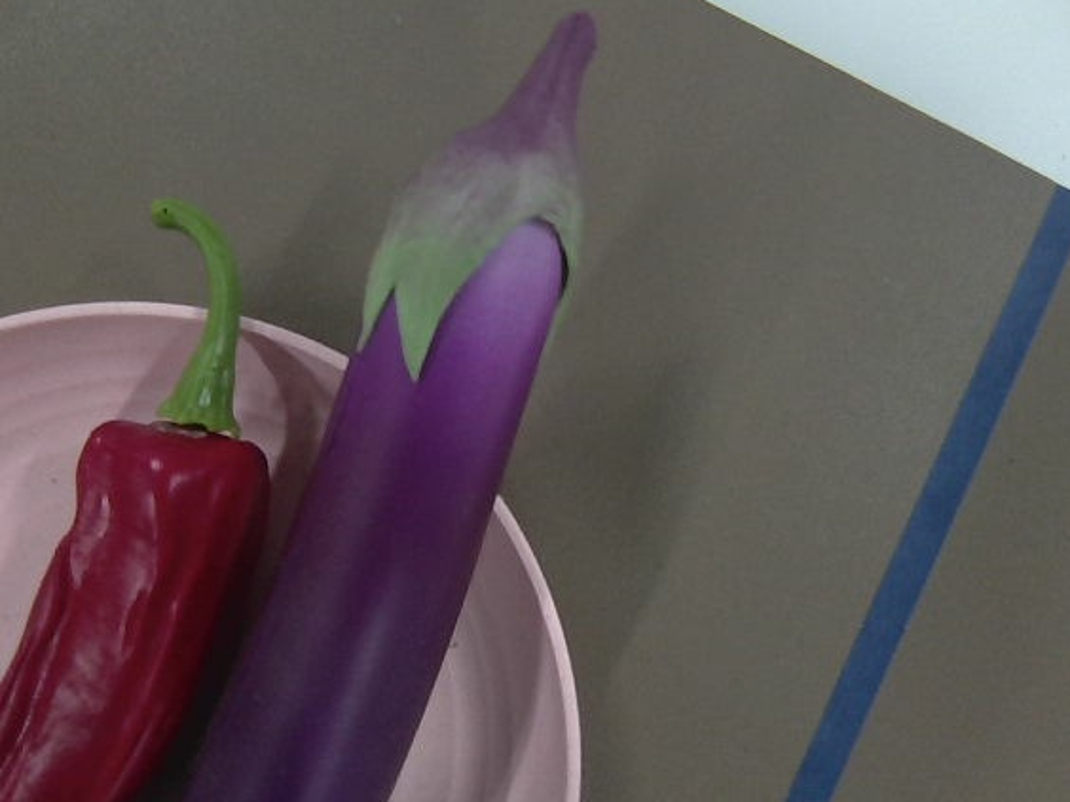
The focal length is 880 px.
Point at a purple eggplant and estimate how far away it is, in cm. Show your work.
Position in the image: (315, 721)
Edges: (328, 422), (497, 485)
Apparent size = √((497 - 328)² + (485 - 422)²) = 180 px
Actual size ≈ 3.4 cm
Distance from the camera = focal length · actual size / apparent size = 880 · 3.4 / 180 = 16.6 cm
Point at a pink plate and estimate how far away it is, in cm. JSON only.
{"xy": [8, 393], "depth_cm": 20.6}
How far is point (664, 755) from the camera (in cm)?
21.9
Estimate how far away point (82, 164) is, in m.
0.230
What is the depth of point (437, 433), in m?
0.161
